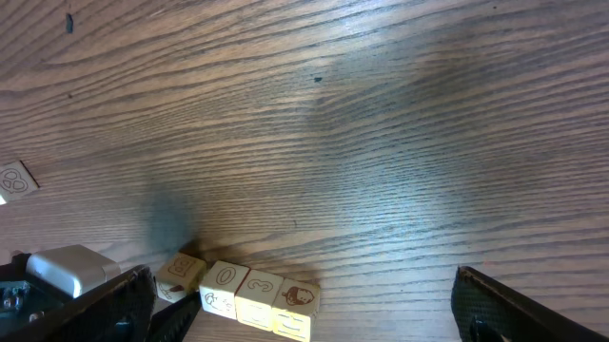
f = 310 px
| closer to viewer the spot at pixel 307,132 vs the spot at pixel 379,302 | The spot at pixel 307,132 |
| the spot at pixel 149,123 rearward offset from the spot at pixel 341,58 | 5.8 centimeters |
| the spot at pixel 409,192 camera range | 18.8 centimeters |
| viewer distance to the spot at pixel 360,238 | 21.4 centimeters |
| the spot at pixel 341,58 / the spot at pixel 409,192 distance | 8.9 centimeters |
